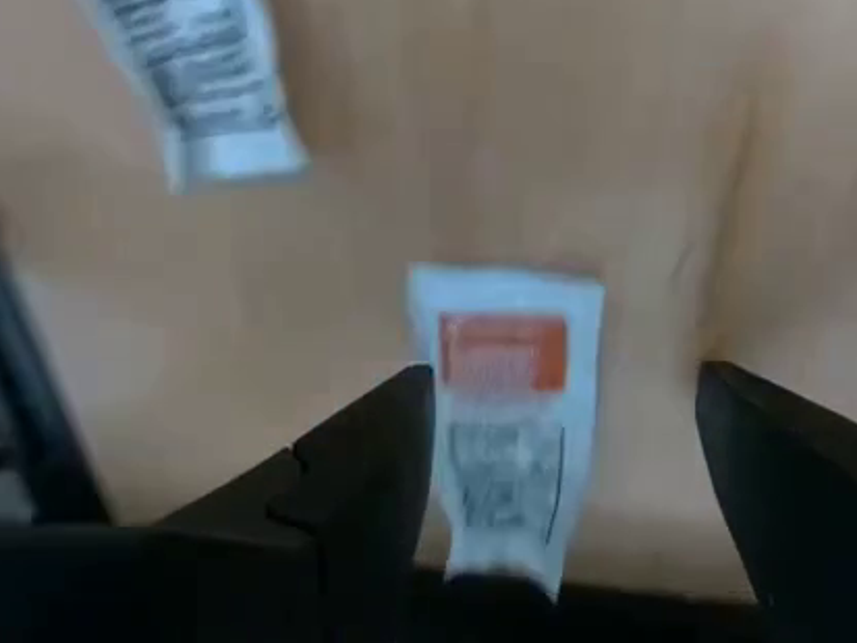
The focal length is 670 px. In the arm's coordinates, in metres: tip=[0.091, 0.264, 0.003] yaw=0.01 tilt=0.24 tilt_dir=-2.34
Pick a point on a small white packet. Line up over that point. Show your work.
Small white packet: pixel (507, 322)
Where the gripper would land: (564, 377)
Offset right in the picture ≈ -0.010 m
Offset up in the picture ≈ 0.010 m
Picture right, in the arm's axes = (cos(yaw), sin(yaw)) = (cos(0.01), sin(0.01)) = (1.000, 0.010)
Picture up, in the arm's axes = (-sin(yaw), cos(yaw)) = (-0.010, 1.000)
Move = offset right × picture right + offset up × picture up = -0.010 × (1.000, 0.010) + 0.010 × (-0.010, 1.000) = (-0.010, 0.010) m
Target = tip + move = (0.091, 0.264) + (-0.010, 0.010) = (0.081, 0.274) m
Distance to move = √((-0.010)² + 0.010²) = 0.014 m
Already lined up (within 0.02 m)? 0.014 < 0.02, so yes
